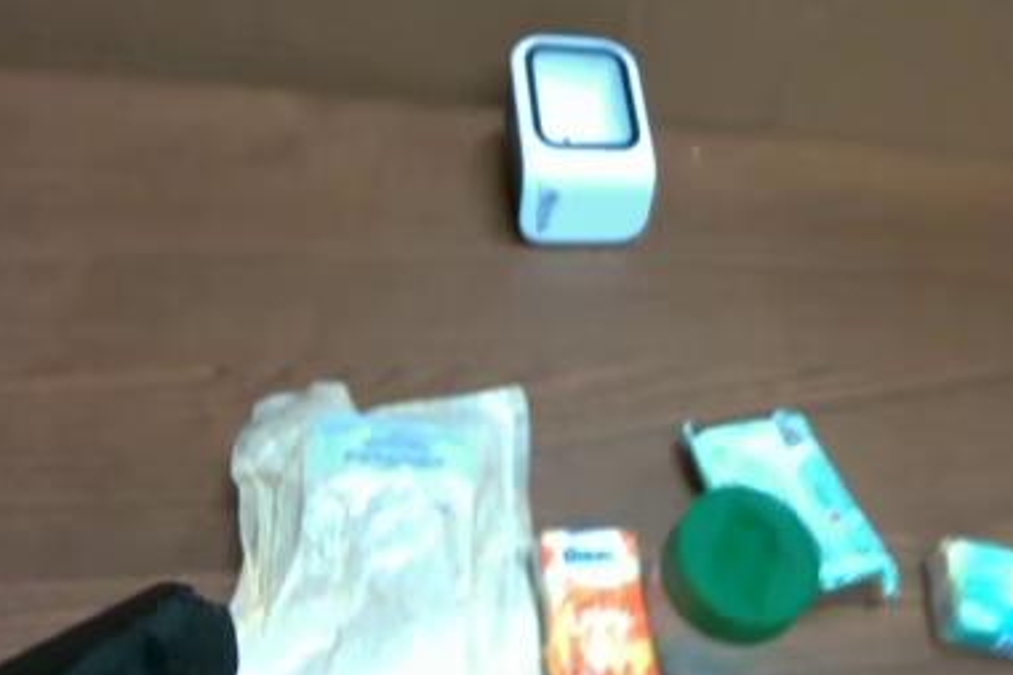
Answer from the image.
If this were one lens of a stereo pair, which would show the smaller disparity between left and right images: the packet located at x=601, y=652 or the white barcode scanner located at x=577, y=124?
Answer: the white barcode scanner
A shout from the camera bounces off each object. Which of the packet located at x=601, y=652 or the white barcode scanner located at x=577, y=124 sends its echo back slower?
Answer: the white barcode scanner
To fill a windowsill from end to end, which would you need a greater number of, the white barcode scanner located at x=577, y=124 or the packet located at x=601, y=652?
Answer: the packet
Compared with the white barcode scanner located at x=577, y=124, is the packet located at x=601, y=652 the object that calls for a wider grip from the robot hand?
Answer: no
